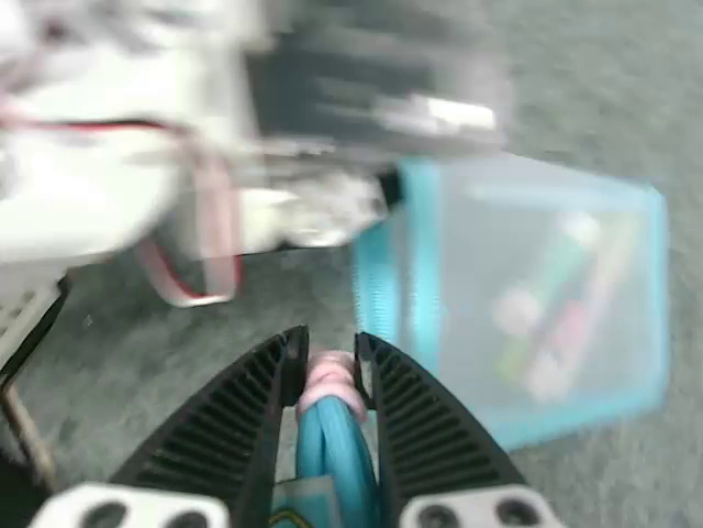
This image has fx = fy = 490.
Input: What's the depth of the point at (347, 296) in this frame?
(a) 14.5 cm
(b) 3.8 cm
(c) 7.5 cm
(d) 28.2 cm
Output: d
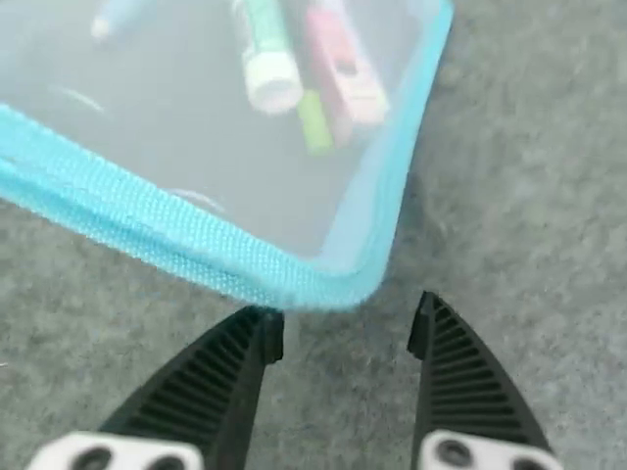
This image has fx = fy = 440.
Input: What's the depth of the point at (371, 316) in this frame?
(a) 11.2 cm
(b) 21.0 cm
Output: b
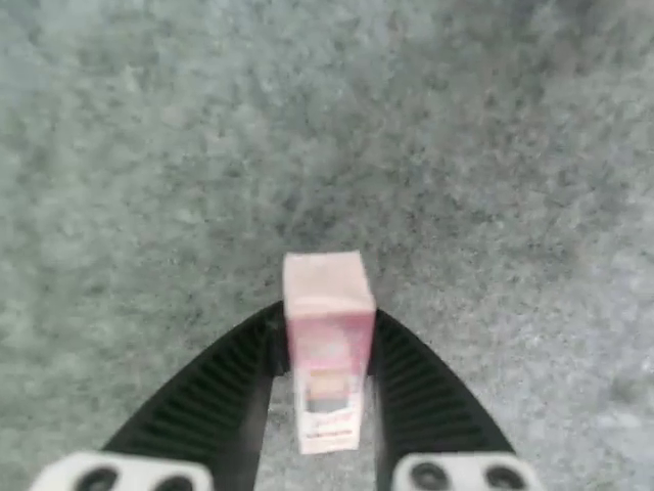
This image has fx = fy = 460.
Input: What's the depth of the point at (587, 150) in this frame?
(a) 12.4 cm
(b) 56.7 cm
(c) 26.5 cm
(d) 5.8 cm
Output: a
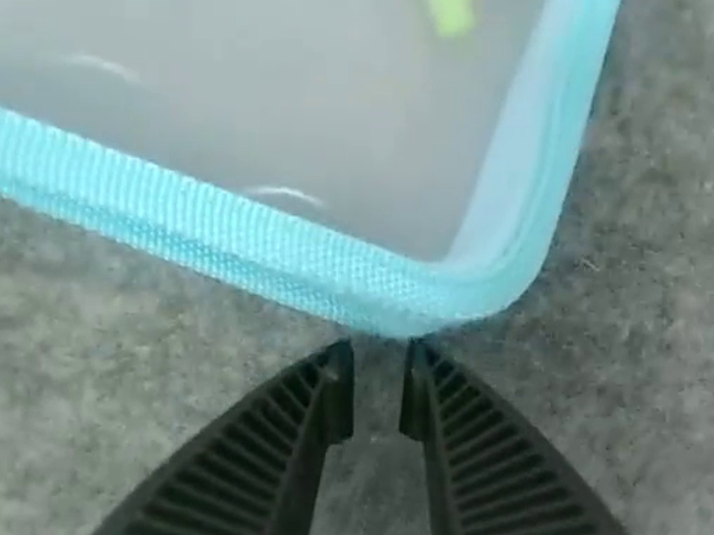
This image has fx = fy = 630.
Input: What's the depth of the point at (474, 178) in this frame?
(a) 14.5 cm
(b) 25.4 cm
Output: a
